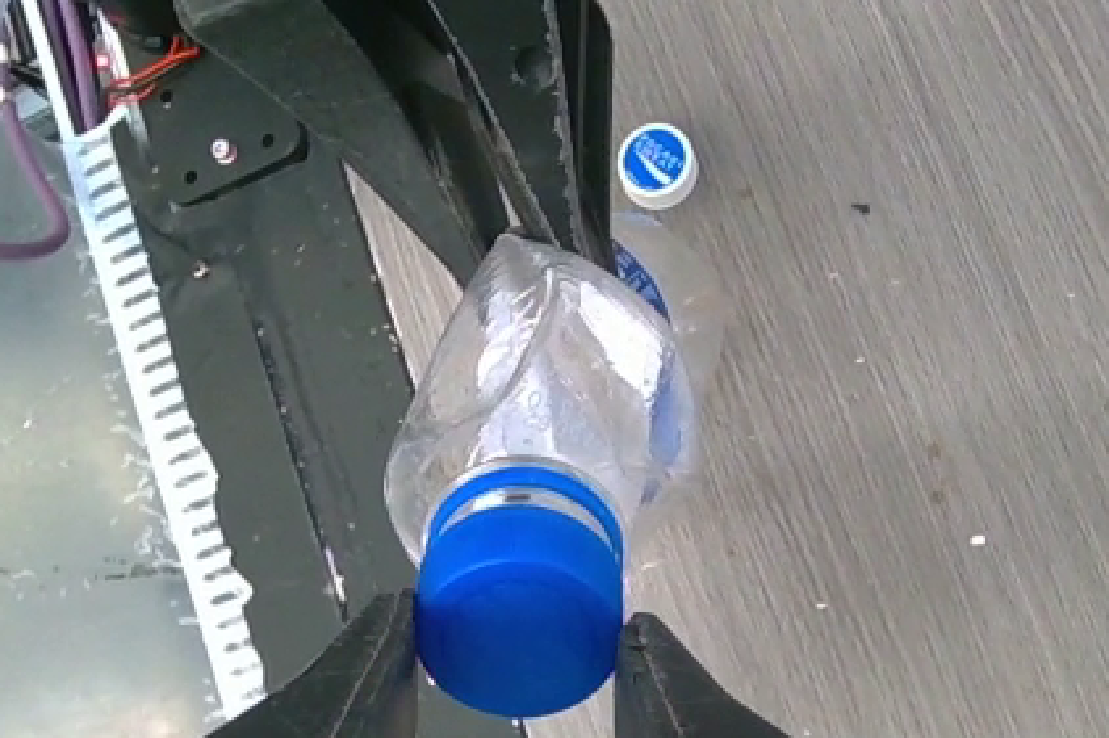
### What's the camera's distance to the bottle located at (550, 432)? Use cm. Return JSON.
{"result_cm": 17.4}

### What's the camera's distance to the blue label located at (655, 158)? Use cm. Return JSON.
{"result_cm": 39.9}

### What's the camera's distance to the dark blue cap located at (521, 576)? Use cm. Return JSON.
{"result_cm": 13.5}

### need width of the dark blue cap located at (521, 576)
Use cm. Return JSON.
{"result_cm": 2.8}

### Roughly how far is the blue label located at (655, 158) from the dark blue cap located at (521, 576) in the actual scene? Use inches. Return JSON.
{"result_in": 11.9}

